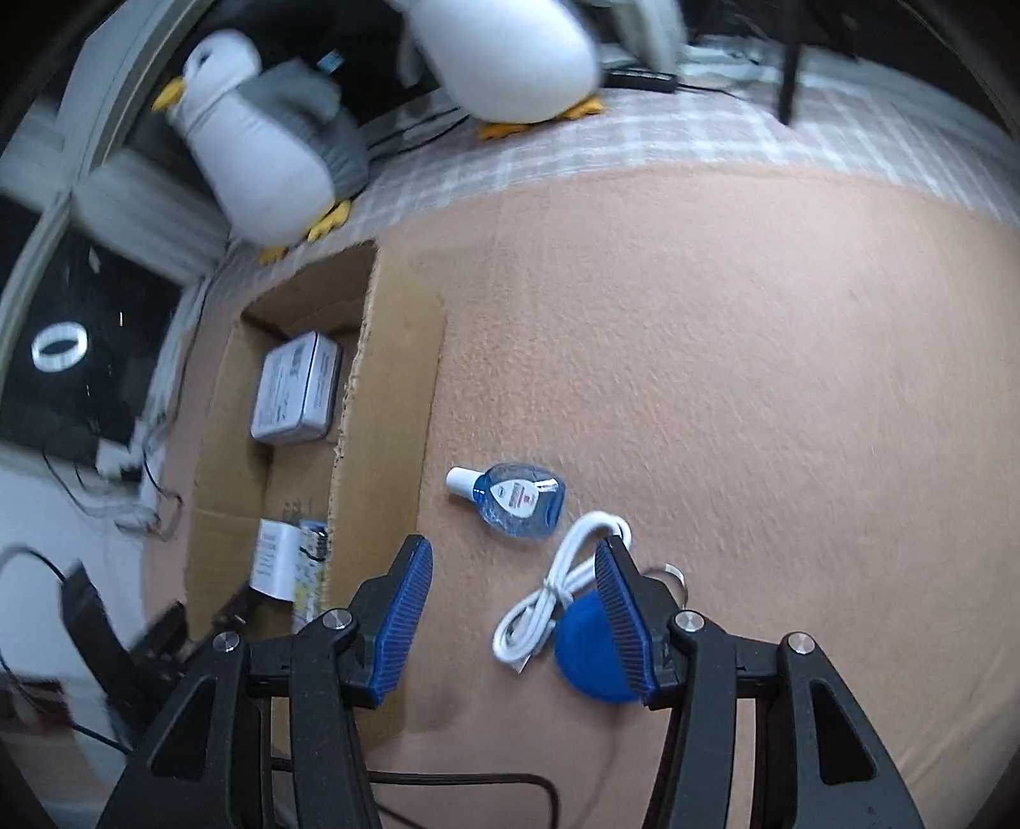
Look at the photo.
Which way, left or right, should the cardboard box seen at 356,479 be dragged across the image to reach the small blue bottle?
Answer:
right
Is the 40 mm opening of the gripper too small for the small blue bottle? Yes or no?
Answer:
no
